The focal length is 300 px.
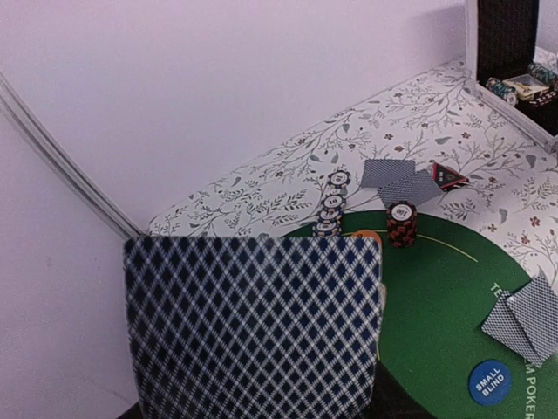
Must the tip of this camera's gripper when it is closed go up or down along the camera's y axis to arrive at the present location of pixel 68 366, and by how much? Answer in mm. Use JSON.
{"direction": "down", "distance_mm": 156}

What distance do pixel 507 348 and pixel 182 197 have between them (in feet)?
2.011

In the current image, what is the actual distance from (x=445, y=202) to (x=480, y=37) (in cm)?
32.5

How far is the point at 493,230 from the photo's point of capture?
315 mm

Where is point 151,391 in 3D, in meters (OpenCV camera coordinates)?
(-0.028, 0.042, 0.054)

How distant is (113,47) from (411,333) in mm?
581

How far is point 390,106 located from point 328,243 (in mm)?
579

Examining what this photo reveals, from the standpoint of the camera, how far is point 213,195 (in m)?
0.581

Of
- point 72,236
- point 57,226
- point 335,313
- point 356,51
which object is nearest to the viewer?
point 335,313

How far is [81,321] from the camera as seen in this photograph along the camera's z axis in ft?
1.151

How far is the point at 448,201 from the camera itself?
14.65 inches

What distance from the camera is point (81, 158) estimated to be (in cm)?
47.3

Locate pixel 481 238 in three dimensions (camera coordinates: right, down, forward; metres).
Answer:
(0.261, 0.042, 0.315)

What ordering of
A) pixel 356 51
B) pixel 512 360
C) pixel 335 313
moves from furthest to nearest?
1. pixel 356 51
2. pixel 512 360
3. pixel 335 313

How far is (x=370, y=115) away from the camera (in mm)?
558

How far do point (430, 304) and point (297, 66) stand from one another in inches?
17.75

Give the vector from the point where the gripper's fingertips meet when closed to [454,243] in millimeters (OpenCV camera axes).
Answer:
(226, -3, 235)

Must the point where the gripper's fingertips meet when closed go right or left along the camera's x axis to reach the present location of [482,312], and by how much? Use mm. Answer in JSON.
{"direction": "right", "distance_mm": 229}

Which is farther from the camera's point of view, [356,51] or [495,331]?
[356,51]

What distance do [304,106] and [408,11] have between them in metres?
0.314

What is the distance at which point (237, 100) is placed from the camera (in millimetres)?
520

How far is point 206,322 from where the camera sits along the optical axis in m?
0.057

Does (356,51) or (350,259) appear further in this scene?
(356,51)

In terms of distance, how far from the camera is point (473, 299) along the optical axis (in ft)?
0.903

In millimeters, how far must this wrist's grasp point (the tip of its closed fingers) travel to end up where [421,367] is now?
252

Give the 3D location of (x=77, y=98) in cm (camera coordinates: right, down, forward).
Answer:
(-34.2, -18.4, 40.8)
